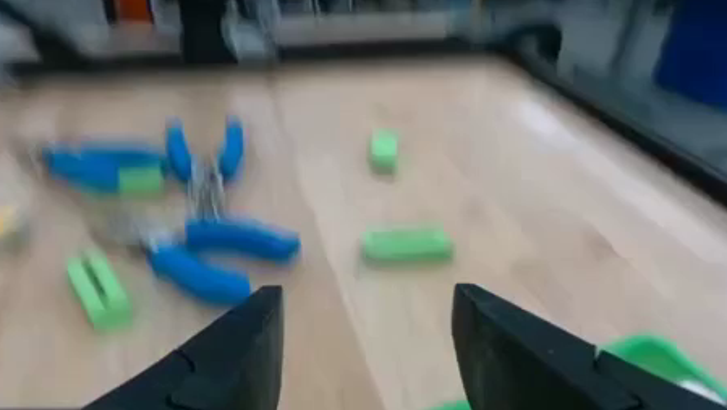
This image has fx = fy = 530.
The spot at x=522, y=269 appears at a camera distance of 33 cm.
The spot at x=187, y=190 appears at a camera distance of 38 cm.
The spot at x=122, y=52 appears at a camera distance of 57 cm.
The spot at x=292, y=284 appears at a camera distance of 31 cm.
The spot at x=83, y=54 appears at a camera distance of 55 cm.
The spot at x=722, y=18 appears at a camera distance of 279 cm.
